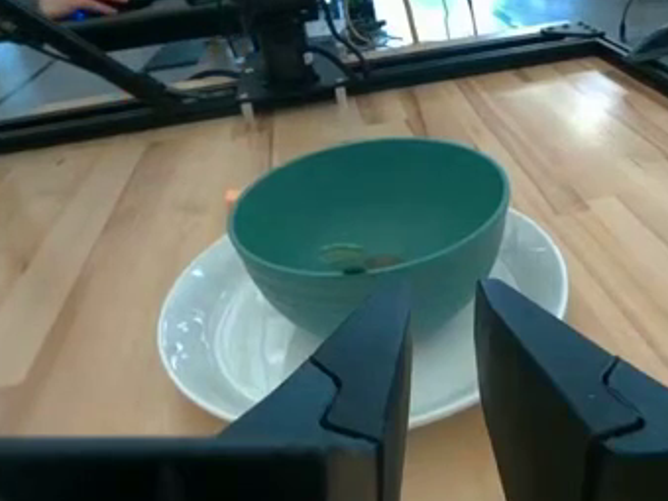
The plate at column 234, row 348 — how far ahead of the fingertips along the approach axis? -> 8.0 inches
How far is the bowl at column 376, row 217 from the end of the gripper fingers? -> 11.8 inches
how much to move the arm left or right and up or down so it lines up with the plate at column 234, row 348 -> 3.9 inches left, 5.8 inches down
